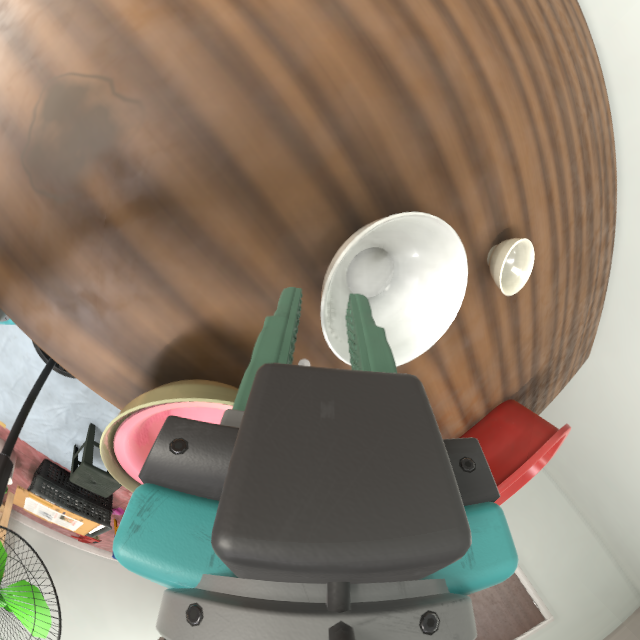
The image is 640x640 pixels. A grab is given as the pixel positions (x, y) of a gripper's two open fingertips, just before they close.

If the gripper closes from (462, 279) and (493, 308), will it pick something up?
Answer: No

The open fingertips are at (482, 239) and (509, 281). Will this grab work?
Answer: Yes

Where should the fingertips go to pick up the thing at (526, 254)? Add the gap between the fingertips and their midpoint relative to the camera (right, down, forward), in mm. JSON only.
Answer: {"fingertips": [[485, 293], [513, 223]], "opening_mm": 86, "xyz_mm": [198, -67, 264]}

